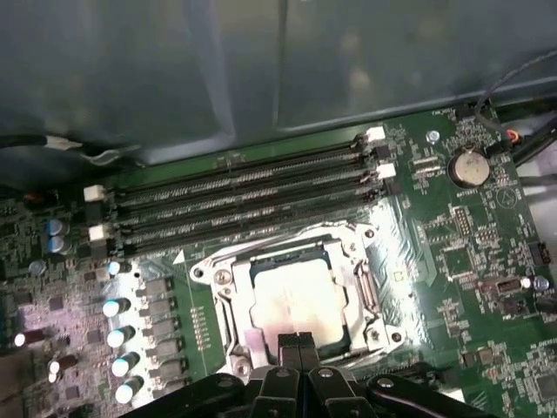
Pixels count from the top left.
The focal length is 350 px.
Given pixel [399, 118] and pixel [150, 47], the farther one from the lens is pixel [399, 118].
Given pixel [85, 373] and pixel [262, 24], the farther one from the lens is pixel [85, 373].
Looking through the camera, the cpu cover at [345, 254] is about 181 mm away.
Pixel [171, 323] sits 171 mm from the camera.
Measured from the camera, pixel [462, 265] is 190 mm away.
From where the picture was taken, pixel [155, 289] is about 174 mm away.
